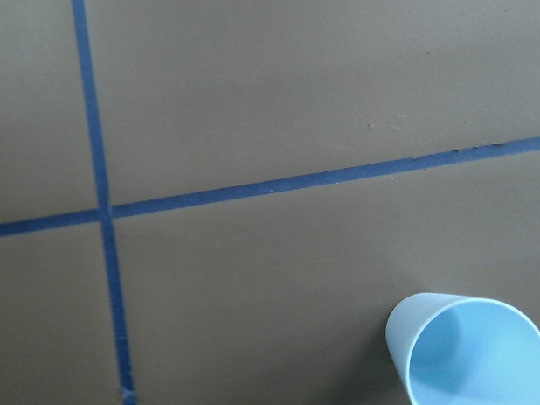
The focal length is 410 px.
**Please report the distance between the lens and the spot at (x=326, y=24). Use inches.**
approximately 12.1 in

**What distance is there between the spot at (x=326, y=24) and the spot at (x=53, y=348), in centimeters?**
approximately 31.4 cm

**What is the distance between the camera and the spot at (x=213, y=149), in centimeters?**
approximately 30.4 cm

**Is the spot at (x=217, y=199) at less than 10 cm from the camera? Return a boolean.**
false

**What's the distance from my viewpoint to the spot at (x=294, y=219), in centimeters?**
approximately 29.9 cm

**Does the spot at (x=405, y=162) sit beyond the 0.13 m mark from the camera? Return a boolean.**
true

